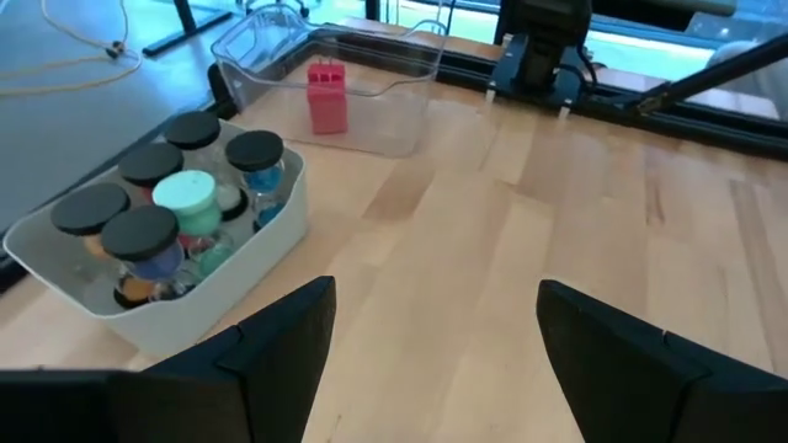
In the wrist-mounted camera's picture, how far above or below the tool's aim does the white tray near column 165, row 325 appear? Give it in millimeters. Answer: 105mm down
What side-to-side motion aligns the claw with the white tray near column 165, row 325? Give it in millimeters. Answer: 173mm left
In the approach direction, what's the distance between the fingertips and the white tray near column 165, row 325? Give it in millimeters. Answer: 139mm
